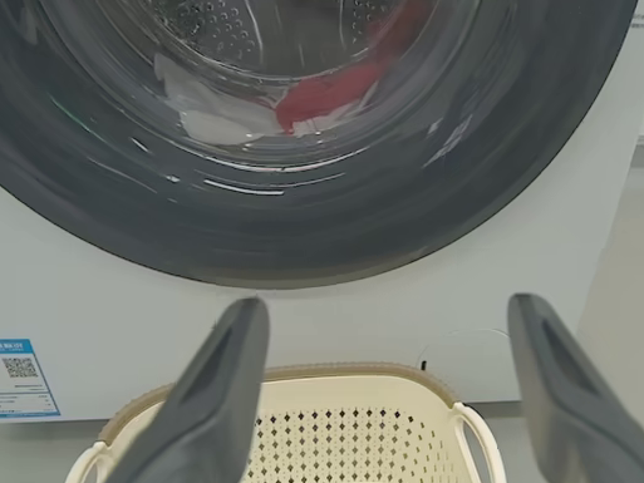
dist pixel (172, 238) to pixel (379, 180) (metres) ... 0.154
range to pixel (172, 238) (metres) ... 0.451
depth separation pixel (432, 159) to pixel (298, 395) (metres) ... 0.085
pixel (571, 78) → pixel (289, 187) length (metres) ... 0.202
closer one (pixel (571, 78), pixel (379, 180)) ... pixel (571, 78)
